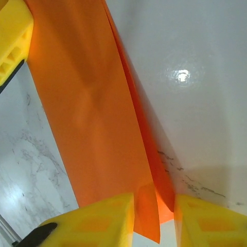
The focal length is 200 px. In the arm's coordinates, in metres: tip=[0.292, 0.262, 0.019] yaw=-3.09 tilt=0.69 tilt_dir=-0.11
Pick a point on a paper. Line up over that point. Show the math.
Paper: at (92, 113)
Where the gripper would land: (157, 201)
Error right in the picture ≈ -0.048 m
Error up in the picture ≈ 0.034 m
Picture right, in the arm's axes = (cos(yaw), sin(yaw)) = (cos(-3.09), sin(-3.09)) = (-0.999, -0.052)
Picture up, in the arm's axes = (-sin(yaw), cos(yaw)) = (0.052, -0.999)
Move = error right × picture right + error up × picture up = -0.048 × (-0.999, -0.052) + 0.034 × (0.052, -0.999) = (0.050, -0.031) m
Target = tip + move = (0.292, 0.262) + (0.050, -0.031) = (0.342, 0.231) m
Distance to move = √(0.050² + (-0.031)²) = 0.059 m
Already lined up (within 0.02 m)? 0.059 ≥ 0.02, so no
